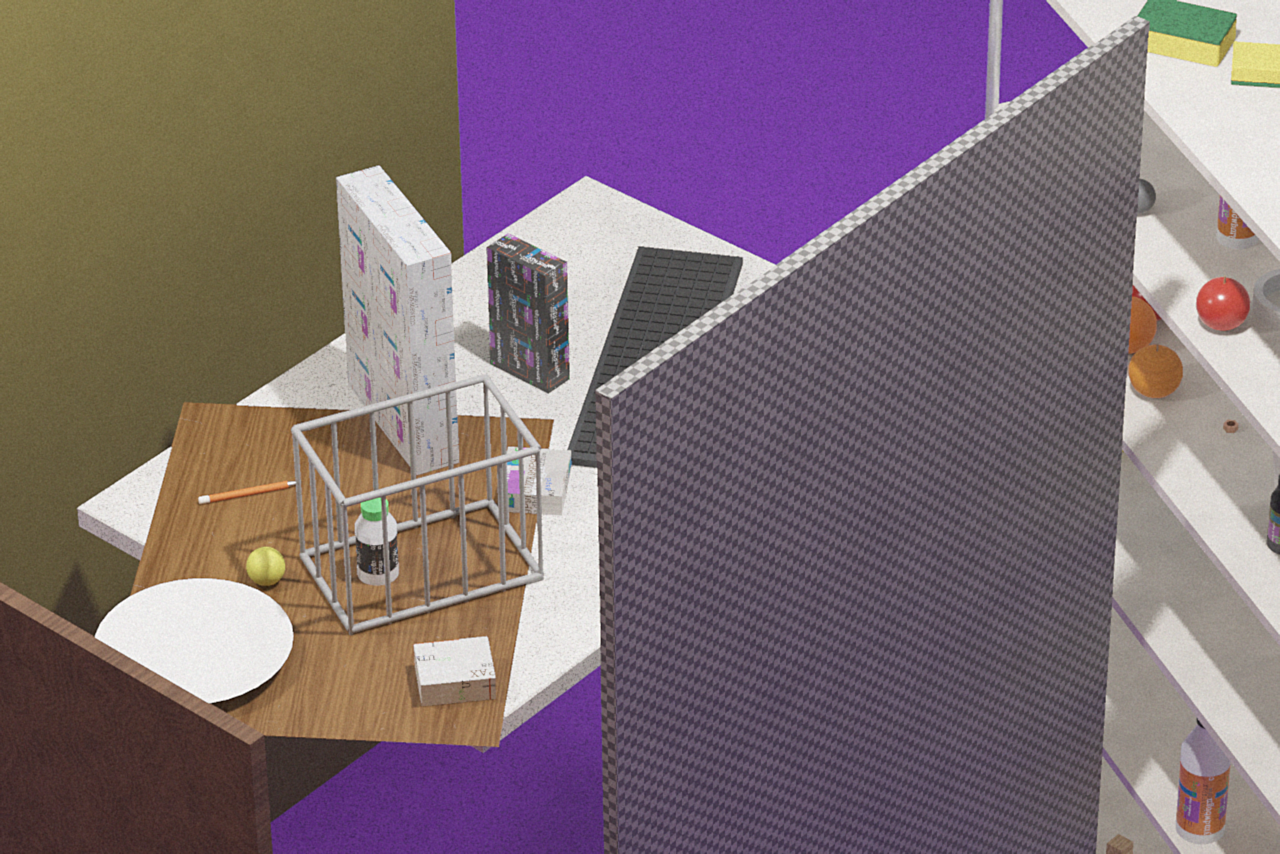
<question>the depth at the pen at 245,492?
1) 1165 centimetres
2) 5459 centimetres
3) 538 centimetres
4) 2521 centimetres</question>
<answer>3</answer>
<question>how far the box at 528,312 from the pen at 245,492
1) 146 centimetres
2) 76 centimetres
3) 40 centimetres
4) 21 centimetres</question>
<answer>3</answer>
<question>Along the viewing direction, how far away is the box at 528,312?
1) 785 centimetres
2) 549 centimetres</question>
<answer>2</answer>
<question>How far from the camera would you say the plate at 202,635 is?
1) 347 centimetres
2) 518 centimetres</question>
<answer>2</answer>
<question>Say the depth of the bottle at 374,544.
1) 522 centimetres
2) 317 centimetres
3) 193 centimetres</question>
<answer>1</answer>
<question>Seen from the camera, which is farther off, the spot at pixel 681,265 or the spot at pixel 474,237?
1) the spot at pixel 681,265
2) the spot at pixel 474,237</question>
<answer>2</answer>
